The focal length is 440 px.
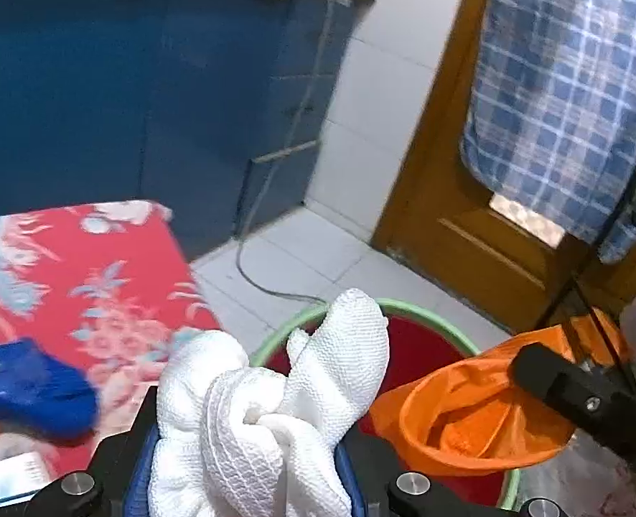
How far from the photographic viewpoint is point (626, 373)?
0.45 metres

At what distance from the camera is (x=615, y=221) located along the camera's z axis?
559 millimetres

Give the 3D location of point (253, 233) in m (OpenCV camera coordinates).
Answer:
(-0.204, -0.079, 1.390)

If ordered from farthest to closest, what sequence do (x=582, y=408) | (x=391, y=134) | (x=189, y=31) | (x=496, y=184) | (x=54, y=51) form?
(x=391, y=134), (x=496, y=184), (x=189, y=31), (x=54, y=51), (x=582, y=408)

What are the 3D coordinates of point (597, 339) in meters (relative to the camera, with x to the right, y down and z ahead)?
(0.411, 0.107, 0.544)

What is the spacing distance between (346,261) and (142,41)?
95.6 centimetres

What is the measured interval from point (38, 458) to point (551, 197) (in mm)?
1307

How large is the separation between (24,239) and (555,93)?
125.3 cm

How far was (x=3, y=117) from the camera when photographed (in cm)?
49.6

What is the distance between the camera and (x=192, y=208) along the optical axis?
3.447 ft

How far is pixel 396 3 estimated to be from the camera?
117.2 cm

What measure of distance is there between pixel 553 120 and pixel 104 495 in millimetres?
1304

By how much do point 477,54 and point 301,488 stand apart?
1307 millimetres

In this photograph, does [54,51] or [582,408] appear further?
[54,51]

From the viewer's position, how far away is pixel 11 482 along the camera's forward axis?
0.15 meters

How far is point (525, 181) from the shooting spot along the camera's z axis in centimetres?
118.2

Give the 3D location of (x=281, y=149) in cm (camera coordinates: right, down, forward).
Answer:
(-10.3, -32.0, 127.5)

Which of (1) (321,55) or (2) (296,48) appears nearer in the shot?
(2) (296,48)

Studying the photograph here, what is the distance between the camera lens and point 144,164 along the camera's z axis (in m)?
0.82

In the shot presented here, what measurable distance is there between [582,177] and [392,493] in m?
1.27

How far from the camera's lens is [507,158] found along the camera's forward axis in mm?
1185

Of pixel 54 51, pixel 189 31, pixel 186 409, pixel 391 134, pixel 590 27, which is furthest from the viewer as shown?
pixel 391 134

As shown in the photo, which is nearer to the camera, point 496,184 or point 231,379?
point 231,379
